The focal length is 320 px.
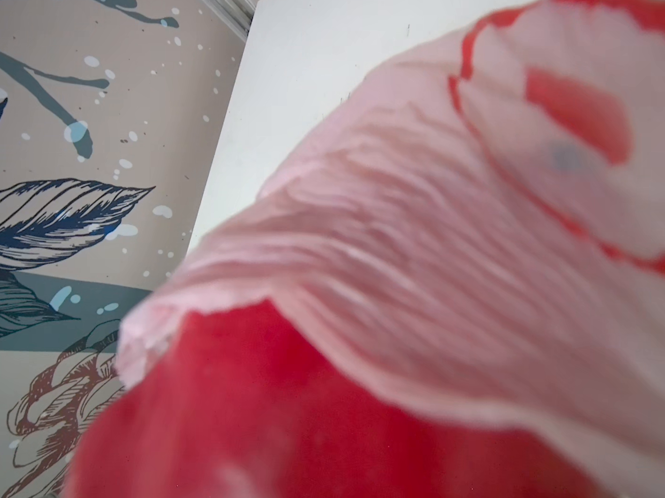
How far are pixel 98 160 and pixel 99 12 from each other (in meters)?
0.18

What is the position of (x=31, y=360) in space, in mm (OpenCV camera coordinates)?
(-356, 124, 414)

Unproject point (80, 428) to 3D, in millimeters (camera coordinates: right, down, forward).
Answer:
(-330, 222, 455)

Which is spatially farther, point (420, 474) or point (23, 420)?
point (23, 420)

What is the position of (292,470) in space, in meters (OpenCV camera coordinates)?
(-0.015, 0.079, 0.124)

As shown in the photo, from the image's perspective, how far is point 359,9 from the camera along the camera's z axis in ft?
1.26

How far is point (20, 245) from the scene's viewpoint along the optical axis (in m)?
0.40

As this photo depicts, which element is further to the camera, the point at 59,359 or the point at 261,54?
the point at 261,54

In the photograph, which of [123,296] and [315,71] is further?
[123,296]

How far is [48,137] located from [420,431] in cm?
50.8

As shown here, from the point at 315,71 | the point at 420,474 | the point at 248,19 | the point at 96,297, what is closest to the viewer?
the point at 420,474

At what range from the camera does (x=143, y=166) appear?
1.617ft

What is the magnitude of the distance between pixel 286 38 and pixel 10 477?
616mm

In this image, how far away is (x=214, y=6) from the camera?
1.795 feet

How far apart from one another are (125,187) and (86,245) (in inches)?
3.44

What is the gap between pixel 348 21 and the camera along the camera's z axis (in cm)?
39.1

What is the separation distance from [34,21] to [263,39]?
26.1 cm

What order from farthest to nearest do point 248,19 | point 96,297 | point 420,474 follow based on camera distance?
point 248,19 > point 96,297 > point 420,474

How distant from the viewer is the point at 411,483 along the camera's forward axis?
6.7 cm

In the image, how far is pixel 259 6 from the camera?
0.53m

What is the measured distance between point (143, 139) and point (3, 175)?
6.12 inches

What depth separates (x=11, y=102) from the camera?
388 mm

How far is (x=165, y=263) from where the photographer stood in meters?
0.52
